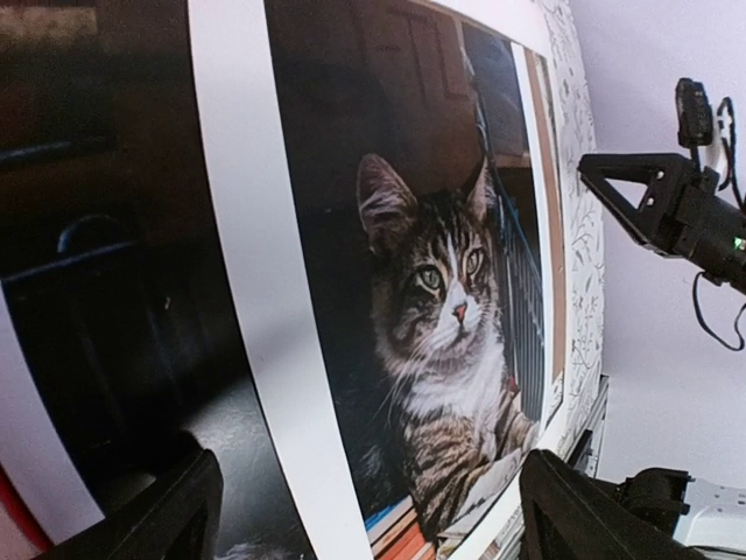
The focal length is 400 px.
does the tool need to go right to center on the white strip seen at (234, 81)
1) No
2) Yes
1
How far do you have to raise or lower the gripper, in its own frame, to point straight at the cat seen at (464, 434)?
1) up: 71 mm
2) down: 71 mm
2
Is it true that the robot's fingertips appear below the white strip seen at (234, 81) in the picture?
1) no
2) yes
2
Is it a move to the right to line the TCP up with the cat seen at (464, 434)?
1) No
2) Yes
2
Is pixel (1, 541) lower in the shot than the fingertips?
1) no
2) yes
2
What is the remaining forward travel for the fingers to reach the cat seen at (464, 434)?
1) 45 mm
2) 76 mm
2
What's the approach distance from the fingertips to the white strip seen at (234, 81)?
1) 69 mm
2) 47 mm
2
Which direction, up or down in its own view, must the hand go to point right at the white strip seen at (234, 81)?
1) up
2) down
1
